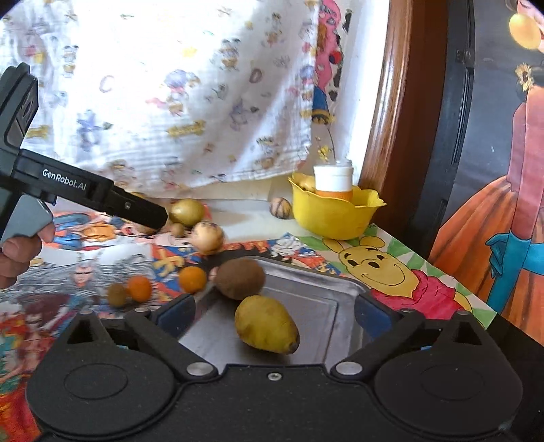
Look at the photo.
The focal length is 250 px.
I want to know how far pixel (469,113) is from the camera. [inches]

19.6 inches

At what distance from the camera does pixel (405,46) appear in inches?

17.1 inches

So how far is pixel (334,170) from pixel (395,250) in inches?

8.7 inches

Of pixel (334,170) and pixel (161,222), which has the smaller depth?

pixel (161,222)

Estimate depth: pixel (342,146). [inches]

25.3 inches

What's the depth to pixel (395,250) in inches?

20.2 inches

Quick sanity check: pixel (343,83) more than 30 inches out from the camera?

nope

